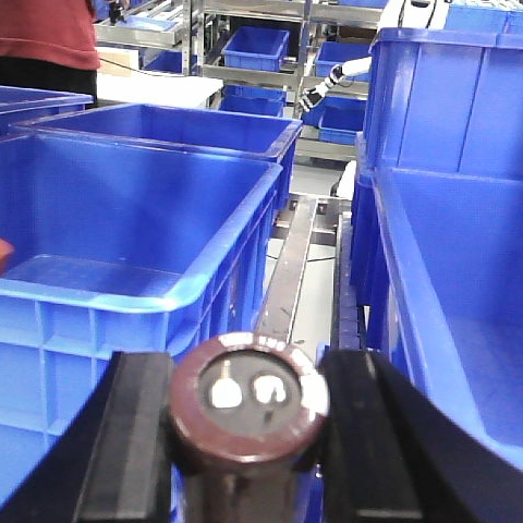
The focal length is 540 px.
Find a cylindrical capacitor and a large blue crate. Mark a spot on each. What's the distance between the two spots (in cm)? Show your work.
Cylindrical capacitor: at (248, 397), depth ≈ 9.3 cm
Large blue crate: at (130, 262), depth ≈ 69.9 cm
Offset in the image plane ≈ 14.9 cm
Depth offset = 69.9 - 9.3 = 60.6 cm
Distance = sqrt(offset in the image plane^2 + depth offset^2) = sqrt(14.9^2 + 60.6^2) = 62.4 cm
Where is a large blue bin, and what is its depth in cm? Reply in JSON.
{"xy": [490, 256], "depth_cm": 60.9}
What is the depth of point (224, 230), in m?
0.371
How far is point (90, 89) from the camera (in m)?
1.444
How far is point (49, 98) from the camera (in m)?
0.993
